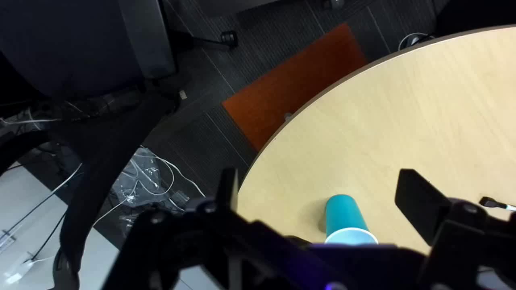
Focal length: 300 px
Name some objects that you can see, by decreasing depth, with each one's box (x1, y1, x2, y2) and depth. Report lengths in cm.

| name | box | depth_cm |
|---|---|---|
| clear plastic bag | [112, 148, 169, 207] | 149.3 |
| black office chair | [0, 0, 237, 289] | 71.9 |
| teal cup | [325, 195, 378, 245] | 51.3 |

